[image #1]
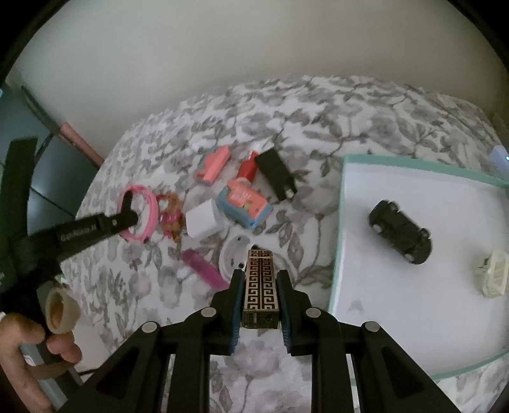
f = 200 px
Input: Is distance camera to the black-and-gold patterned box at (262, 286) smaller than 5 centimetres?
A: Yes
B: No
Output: B
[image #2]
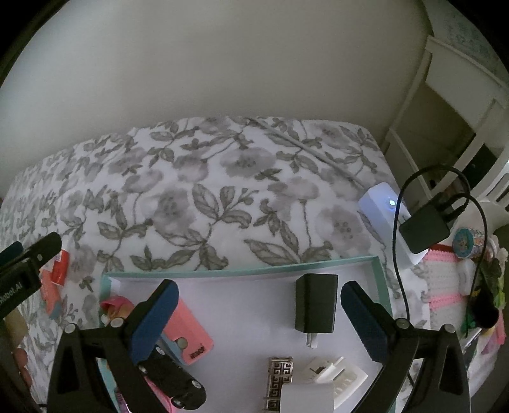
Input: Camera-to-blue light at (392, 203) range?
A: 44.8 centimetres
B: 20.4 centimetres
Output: B
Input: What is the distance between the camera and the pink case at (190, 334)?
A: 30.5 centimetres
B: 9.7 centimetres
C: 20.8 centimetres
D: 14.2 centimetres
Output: D
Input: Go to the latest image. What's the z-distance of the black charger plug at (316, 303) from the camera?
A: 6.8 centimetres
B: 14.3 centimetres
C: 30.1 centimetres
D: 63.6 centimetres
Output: B
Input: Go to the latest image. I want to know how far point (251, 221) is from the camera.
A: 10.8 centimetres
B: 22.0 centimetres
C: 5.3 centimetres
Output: B
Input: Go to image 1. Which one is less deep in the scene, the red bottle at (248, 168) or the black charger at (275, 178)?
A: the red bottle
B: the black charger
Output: B
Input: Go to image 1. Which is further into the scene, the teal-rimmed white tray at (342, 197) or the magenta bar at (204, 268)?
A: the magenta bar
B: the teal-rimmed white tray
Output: A
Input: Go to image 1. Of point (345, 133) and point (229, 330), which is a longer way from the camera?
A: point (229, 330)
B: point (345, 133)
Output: B
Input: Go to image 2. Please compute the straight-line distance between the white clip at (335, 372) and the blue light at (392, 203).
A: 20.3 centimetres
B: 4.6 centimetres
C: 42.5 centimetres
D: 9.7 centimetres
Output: A
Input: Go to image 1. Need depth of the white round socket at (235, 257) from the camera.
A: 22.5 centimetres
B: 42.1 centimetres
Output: A
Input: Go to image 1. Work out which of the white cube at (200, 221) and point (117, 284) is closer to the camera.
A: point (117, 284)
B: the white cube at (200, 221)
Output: B
